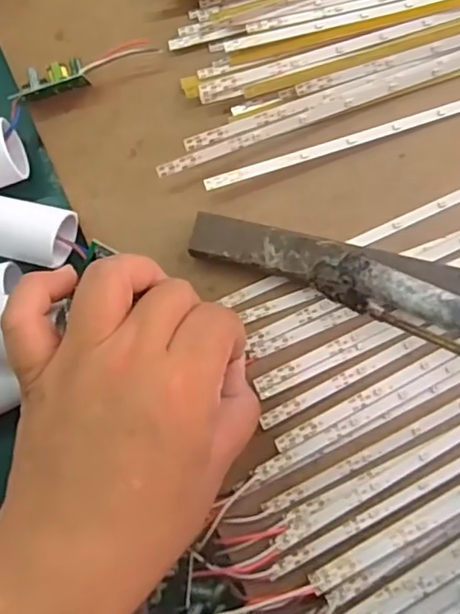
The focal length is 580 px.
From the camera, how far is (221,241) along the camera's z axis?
274mm

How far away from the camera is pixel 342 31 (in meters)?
0.283

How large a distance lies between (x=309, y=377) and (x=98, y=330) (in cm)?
10.3

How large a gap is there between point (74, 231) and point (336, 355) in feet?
0.469

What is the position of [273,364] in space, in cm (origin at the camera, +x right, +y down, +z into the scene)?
(2.1, 2.4, 28.4)

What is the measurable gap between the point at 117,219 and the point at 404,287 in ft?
0.492

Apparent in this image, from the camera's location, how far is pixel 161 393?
215 mm

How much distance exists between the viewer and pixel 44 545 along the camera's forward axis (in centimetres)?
21.9

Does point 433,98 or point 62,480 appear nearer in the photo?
point 62,480

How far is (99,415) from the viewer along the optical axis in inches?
8.57

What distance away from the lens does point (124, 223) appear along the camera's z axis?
293 mm

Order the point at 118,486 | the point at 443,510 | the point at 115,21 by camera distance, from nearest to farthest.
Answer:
the point at 118,486
the point at 443,510
the point at 115,21

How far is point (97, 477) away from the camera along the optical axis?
0.709 ft

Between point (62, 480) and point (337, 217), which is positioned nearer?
point (62, 480)

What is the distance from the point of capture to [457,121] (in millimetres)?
280

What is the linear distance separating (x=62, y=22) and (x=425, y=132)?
0.674 ft

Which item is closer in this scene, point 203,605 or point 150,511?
point 150,511

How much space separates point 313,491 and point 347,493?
0.015m

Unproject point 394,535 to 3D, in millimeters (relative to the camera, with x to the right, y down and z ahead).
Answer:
(71, 94, 271)

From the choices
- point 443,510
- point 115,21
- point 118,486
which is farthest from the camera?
point 115,21

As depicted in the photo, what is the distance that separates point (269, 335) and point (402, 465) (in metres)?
0.082

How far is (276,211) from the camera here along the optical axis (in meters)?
0.291

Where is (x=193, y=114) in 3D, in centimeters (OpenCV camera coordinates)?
(-1.9, -10.2, 29.5)
